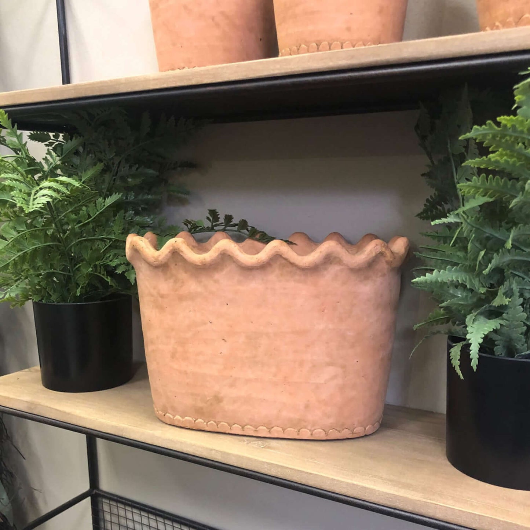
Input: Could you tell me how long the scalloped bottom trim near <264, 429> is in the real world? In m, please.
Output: It's 0.242 m long.
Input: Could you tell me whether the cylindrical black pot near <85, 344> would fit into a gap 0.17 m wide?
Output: Yep.
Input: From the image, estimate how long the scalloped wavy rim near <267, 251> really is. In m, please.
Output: 0.305 m end to end.
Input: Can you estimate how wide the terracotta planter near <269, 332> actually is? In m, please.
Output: 0.271 m or so.
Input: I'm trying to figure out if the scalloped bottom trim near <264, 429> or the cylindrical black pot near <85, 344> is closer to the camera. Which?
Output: The scalloped bottom trim sits closer.
